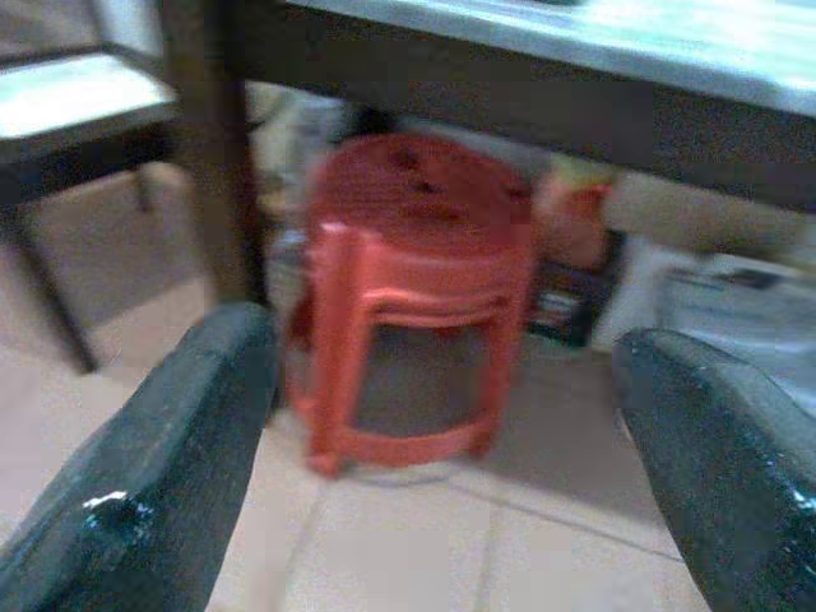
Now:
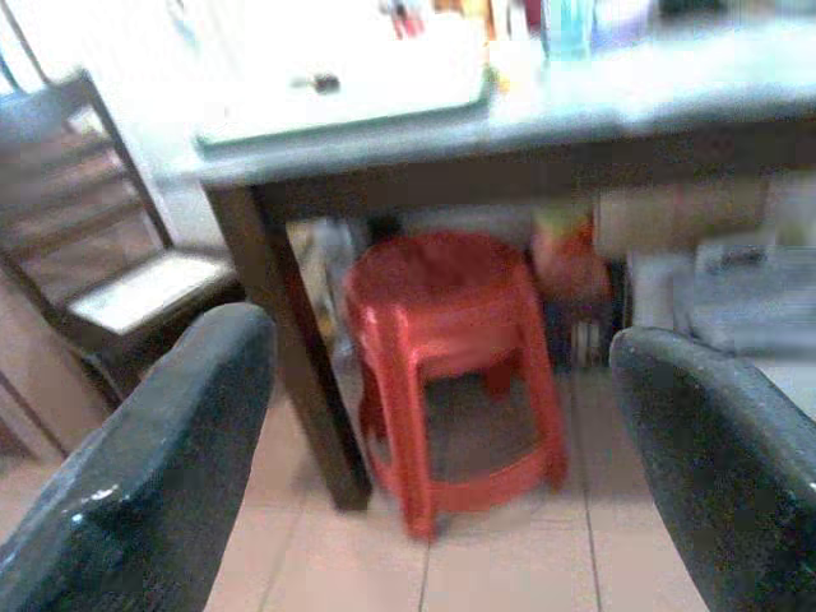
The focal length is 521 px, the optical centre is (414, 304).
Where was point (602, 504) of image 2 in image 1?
[520, 483]
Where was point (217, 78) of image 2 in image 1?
out of view
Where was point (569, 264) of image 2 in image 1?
[570, 222]
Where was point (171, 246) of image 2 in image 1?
[108, 47]
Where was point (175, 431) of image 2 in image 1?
on the gripper
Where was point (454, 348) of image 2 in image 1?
[421, 299]
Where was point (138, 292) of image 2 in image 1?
[47, 94]
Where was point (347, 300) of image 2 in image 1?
[310, 192]
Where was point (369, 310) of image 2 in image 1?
[334, 220]
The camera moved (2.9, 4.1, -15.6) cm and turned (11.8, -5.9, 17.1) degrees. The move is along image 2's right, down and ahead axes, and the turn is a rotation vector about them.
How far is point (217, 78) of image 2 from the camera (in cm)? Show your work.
In image 1: out of view, so can't triangulate
Estimated depth ≈ 115.0 cm
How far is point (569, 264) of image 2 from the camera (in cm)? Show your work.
In image 1: (570, 222)
Lens distortion: small
Corrected for the turn = (570, 222) rotated by (-11.8, 5.9, -17.1) degrees = (610, 277)
Parallax in x = 610 - 569 = 41 px
Pixels from centre = 610 - 414 = 196 px
Depth = (focal length × move right - pixels from centre × move ahead) / parallax = (521 × 2.9 - 196 × (-15.6)) / 41 = (1510.9 - (-3057.6)) / 41 = 4568.5 / 41 = 111.4 cm
